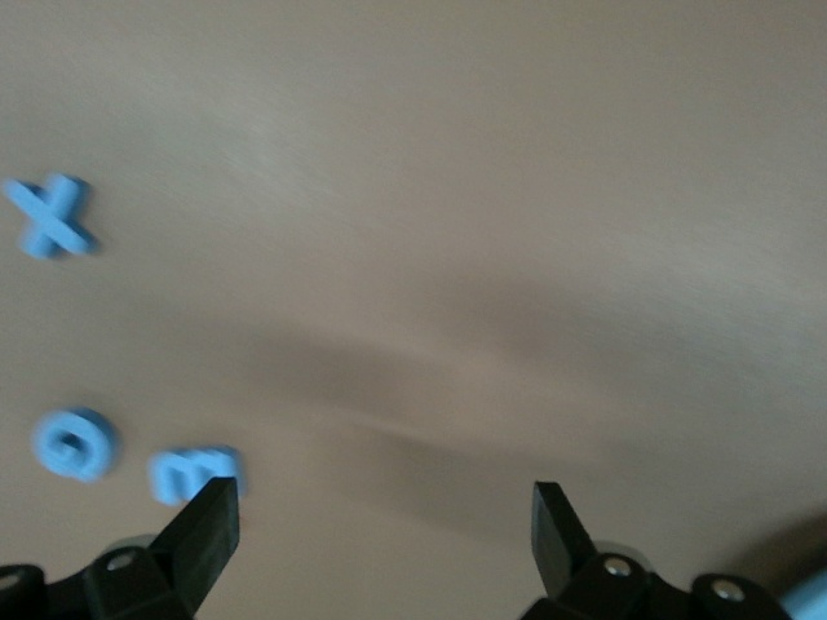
how far in front of the tool tip is the blue letters near 75,443, along the approach
1. 19.0 cm 2. 6.4 cm 3. 3.8 cm 4. 11.1 cm
2
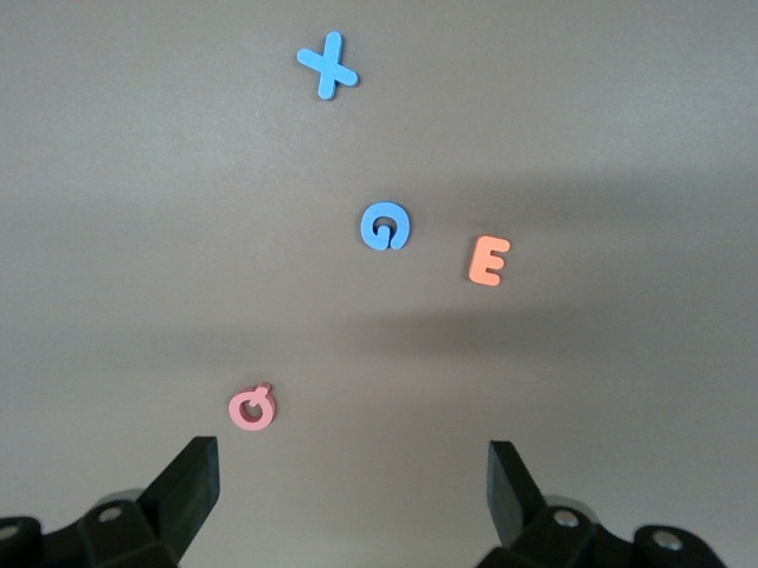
how far in front of the tool tip is the pink letter near 251,407, along the approach
1. 25.8 cm 2. 17.6 cm
2
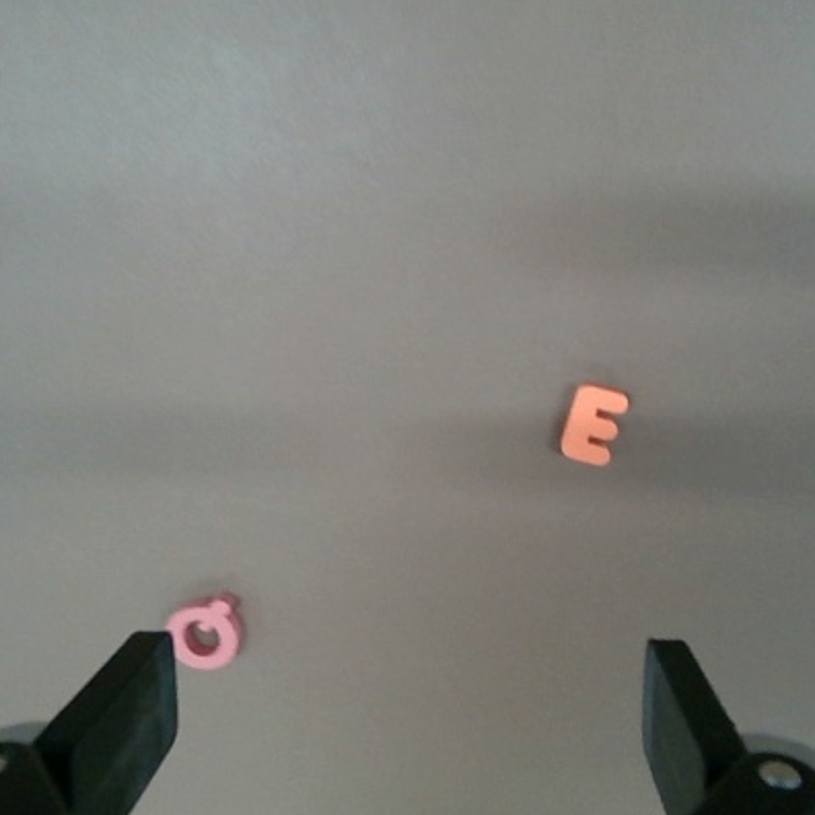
how far in front of the tool tip is the pink letter near 206,634, along the approach
1. 37.9 cm 2. 19.9 cm
2
